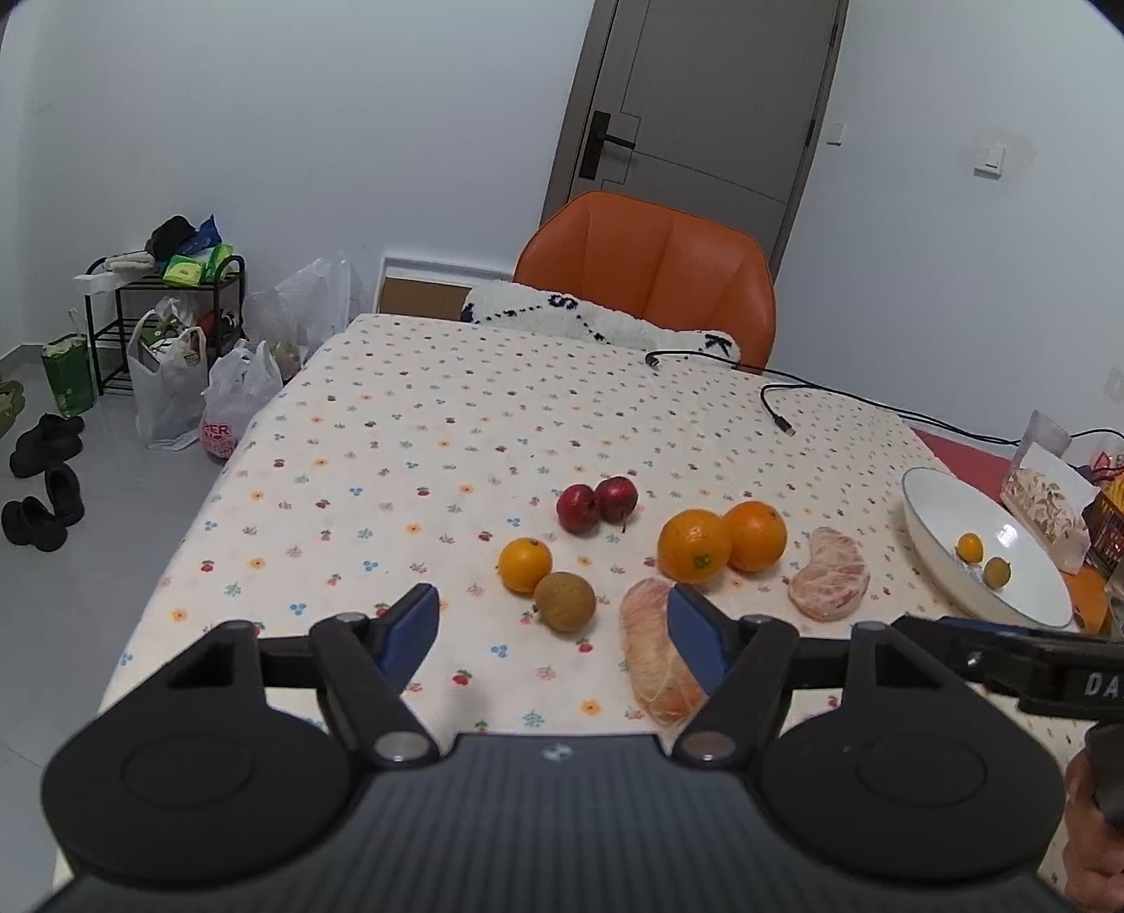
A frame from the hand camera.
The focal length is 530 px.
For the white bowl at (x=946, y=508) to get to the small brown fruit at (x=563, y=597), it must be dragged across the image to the left.
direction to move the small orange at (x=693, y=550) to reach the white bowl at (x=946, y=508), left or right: right
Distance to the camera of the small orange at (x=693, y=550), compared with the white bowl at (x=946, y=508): closer.
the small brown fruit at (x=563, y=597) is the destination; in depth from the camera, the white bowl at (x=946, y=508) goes closer
